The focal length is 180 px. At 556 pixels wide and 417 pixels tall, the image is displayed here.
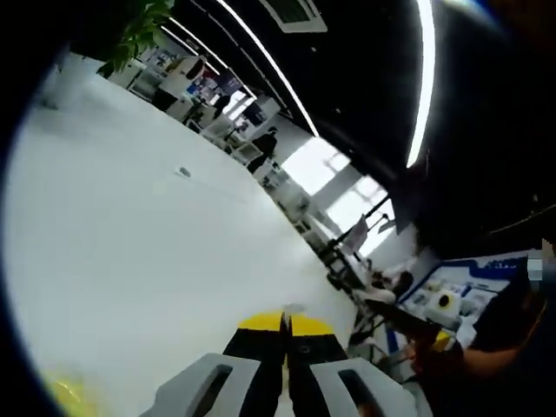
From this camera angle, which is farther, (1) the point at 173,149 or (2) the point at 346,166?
(2) the point at 346,166

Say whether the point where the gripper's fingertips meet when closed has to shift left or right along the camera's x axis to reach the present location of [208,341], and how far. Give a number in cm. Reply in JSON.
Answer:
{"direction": "left", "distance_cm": 8.9}

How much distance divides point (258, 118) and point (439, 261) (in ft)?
17.738

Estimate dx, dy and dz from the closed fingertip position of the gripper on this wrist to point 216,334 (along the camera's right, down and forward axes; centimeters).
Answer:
(-8.5, 8.2, 6.4)

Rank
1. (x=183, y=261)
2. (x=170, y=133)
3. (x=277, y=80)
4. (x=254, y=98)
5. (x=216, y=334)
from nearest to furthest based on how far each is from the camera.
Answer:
(x=216, y=334) → (x=183, y=261) → (x=170, y=133) → (x=277, y=80) → (x=254, y=98)

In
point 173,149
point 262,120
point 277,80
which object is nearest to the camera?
point 173,149

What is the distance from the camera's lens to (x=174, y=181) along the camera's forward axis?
35.9cm

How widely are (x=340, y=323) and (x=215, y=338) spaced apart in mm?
443

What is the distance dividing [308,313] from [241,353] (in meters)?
0.391

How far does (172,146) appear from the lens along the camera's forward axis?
18.63 inches

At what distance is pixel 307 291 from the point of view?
1.683 feet

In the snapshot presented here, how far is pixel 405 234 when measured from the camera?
13.308ft

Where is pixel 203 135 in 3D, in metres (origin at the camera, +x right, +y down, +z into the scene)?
(-1.255, -1.366, 2.308)

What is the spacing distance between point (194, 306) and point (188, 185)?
32.2 cm

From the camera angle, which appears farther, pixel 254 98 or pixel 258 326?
pixel 254 98

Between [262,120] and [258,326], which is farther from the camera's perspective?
[262,120]

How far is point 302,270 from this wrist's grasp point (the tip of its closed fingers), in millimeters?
504

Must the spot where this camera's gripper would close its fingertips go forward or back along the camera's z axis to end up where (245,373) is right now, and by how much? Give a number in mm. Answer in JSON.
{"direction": "back", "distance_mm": 77}

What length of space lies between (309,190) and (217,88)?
3.651 meters

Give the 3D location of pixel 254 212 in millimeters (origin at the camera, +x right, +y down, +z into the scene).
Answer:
(-122, -53, 664)

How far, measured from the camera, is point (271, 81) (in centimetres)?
418.2

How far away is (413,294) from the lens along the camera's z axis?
10.233 ft

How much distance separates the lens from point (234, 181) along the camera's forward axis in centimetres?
77.0

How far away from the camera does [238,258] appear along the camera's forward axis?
0.365 metres

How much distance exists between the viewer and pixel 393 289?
157.6 cm

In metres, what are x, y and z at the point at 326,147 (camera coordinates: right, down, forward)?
(1.210, -2.494, 5.285)

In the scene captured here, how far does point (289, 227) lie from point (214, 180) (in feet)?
1.572
